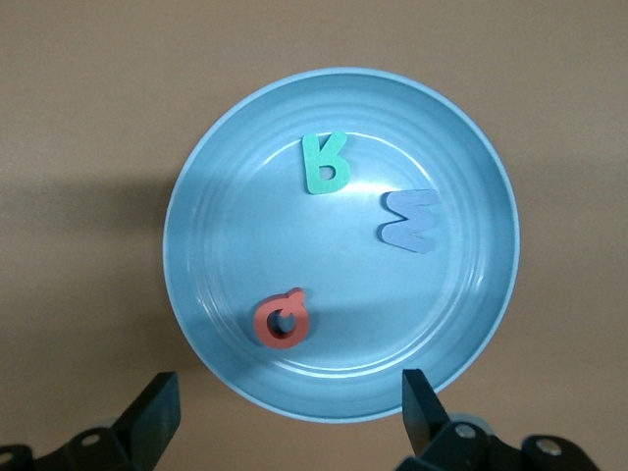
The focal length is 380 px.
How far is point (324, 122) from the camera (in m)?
0.21
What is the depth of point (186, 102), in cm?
21.0
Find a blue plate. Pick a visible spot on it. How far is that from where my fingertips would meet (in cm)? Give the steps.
Where the fingertips would meet: pixel (291, 375), depth ≈ 16.4 cm
Blue plate: pixel (249, 235), depth ≈ 21.8 cm
Forward = object depth − fingertip depth = 21.8 − 16.4 = 5.4 cm
Right of the fingertips ≈ -2.7 cm
Down from the fingertips ≈ -6.0 cm
Distance = √(forward² + right² + down²) = √(5.4² + (-2.7)² + (-6.0)²) = 8.5 cm
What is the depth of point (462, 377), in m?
0.25
